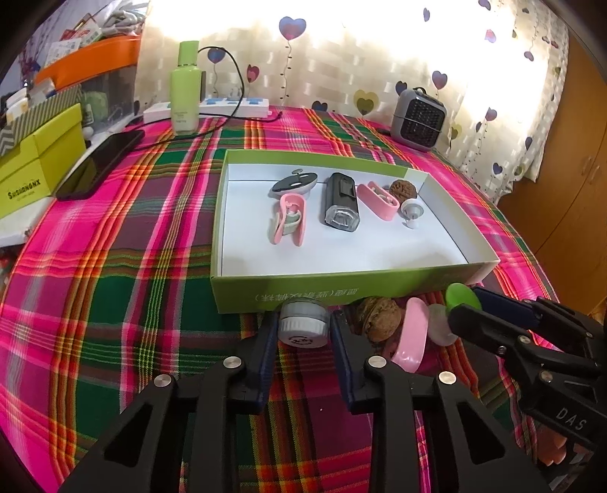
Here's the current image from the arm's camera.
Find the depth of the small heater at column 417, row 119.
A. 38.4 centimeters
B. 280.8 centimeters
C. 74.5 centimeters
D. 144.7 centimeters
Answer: A
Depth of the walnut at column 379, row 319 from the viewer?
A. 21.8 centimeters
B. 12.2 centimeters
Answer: B
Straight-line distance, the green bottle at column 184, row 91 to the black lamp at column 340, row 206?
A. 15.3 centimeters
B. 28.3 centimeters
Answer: B
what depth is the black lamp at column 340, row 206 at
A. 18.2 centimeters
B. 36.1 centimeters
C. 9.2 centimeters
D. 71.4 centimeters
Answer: A
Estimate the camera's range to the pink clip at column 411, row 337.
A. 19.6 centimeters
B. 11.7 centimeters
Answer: B
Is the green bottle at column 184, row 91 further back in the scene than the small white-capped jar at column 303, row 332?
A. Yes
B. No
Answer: A
